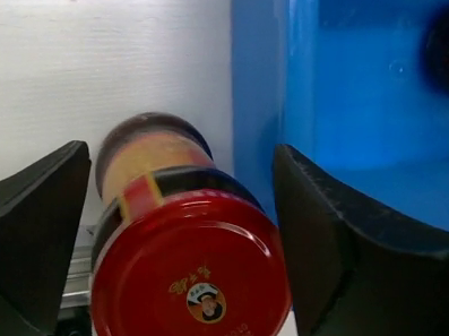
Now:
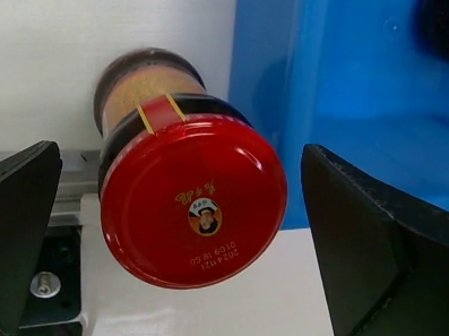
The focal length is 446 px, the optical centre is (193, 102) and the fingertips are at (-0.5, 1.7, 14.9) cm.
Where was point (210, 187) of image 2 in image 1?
[205, 270]
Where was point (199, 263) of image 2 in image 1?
out of view
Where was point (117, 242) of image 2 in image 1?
out of view
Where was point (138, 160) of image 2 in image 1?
[126, 247]
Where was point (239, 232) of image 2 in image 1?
[247, 314]
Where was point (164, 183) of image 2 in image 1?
[157, 271]
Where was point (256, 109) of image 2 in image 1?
[260, 169]
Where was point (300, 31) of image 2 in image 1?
[287, 90]
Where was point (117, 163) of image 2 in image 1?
[105, 251]
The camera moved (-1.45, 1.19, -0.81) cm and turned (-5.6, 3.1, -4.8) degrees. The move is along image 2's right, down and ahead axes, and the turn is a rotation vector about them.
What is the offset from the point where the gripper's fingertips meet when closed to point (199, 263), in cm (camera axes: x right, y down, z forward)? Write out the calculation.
In image 1: out of view, so can't triangulate
Depth by eye: about 15.5 cm
Right of the camera = (x - centre x) * depth / focal length = (199 - 193) * 15.5 / 446 = 0.2 cm
Down from the camera = (y - centre y) * depth / focal length = (263 - 102) * 15.5 / 446 = 5.6 cm
From the fingertips = (right, down, depth) - fingertips = (0.2, 5.6, 15.5) - (-0.5, 1.7, 14.9) = (0.7, 3.9, 0.6) cm
Between the fingers? no
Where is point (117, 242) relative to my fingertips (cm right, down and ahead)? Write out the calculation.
In image 1: out of view, so can't triangulate
Depth by eye: about 14.7 cm
Right of the camera = (x - centre x) * depth / focal length = (117 - 193) * 14.7 / 446 = -2.5 cm
Down from the camera = (y - centre y) * depth / focal length = (242 - 102) * 14.7 / 446 = 4.6 cm
From the fingertips = (right, down, depth) - fingertips = (-2.5, 4.6, 14.7) - (-0.5, 1.7, 14.9) = (-2.0, 2.9, -0.2) cm
Between the fingers? maybe
